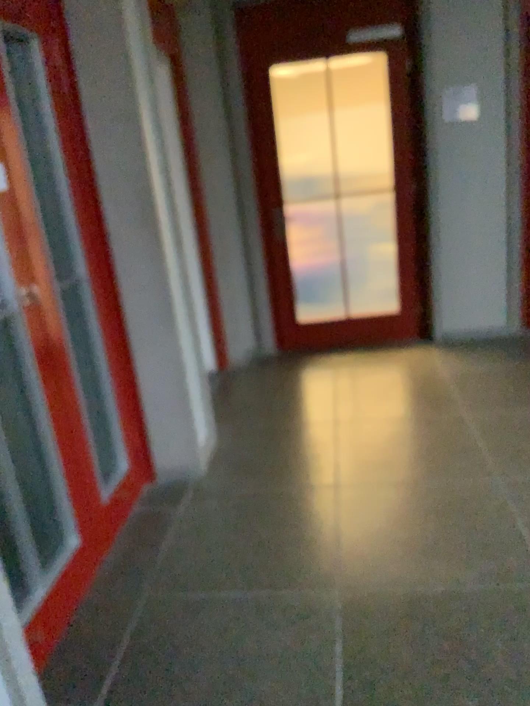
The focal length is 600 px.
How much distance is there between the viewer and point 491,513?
2.35 metres

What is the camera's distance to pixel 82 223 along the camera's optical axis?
2438 millimetres

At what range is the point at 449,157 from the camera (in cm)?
407

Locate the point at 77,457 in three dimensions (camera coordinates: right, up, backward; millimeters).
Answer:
(-671, -405, -2174)

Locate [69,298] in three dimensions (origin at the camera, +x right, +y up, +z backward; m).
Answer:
(-0.72, 0.18, -2.25)

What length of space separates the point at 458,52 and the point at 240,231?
184cm

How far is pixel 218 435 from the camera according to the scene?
10.8 ft

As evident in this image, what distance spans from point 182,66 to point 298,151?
0.96 meters

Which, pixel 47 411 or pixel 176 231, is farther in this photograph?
pixel 176 231

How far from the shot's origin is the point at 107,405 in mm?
2584

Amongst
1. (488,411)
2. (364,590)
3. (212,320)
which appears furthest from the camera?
(212,320)

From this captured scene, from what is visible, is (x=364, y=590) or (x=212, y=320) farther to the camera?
(x=212, y=320)

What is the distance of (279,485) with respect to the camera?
2.75 meters

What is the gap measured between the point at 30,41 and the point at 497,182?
10.1 ft

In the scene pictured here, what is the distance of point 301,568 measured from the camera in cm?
218

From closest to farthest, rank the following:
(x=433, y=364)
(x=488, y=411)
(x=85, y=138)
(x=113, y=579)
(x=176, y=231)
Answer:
(x=113, y=579) < (x=85, y=138) < (x=176, y=231) < (x=488, y=411) < (x=433, y=364)

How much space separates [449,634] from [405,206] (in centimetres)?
308

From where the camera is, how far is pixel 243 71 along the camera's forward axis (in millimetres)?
4078

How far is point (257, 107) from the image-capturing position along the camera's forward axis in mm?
4141

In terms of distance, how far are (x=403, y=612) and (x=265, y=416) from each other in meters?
1.70

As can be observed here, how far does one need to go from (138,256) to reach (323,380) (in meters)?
1.73

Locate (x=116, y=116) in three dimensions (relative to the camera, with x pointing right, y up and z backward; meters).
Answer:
(-0.60, 0.93, -2.46)
